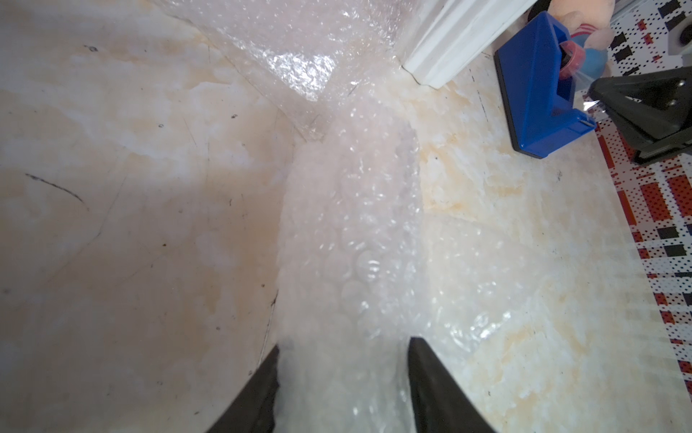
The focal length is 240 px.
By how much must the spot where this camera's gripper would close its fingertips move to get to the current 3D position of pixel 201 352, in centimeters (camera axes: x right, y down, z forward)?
(-7.6, 1.7, 3.0)

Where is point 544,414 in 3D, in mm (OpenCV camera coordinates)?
(184, 177, 227)

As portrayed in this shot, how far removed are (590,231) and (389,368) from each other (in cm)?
44.6

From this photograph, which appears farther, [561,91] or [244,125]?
[561,91]

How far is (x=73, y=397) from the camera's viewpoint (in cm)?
10.3

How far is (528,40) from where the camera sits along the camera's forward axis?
30.6 cm

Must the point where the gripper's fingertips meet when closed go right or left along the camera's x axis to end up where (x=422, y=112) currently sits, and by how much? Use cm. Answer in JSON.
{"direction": "right", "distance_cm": 7.5}

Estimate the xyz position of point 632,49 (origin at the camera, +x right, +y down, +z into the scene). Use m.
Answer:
(0.551, -0.299, 0.468)

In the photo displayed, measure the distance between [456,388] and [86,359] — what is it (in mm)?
153

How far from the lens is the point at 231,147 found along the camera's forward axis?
155 mm

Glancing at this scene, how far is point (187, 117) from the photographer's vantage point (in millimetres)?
148

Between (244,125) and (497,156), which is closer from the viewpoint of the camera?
(244,125)

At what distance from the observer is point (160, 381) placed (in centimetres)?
11.6

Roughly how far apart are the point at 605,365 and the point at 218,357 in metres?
0.428

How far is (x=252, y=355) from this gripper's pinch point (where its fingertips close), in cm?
7.1

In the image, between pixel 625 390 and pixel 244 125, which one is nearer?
pixel 244 125

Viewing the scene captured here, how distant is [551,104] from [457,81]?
110 mm

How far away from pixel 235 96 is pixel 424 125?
0.173 m

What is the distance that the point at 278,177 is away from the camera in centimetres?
16.5

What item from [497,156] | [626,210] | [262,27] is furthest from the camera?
[626,210]

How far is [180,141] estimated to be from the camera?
143 millimetres

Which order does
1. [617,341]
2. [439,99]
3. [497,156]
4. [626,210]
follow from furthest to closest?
[626,210]
[617,341]
[497,156]
[439,99]

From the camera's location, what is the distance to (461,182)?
251 mm

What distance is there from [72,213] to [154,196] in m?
0.032

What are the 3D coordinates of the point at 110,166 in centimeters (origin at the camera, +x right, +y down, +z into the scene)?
(-12.4, -2.3, 12.6)

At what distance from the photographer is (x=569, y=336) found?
0.902 feet

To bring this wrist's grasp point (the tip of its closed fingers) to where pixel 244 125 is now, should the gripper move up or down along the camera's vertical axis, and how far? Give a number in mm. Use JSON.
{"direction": "up", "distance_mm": 106}
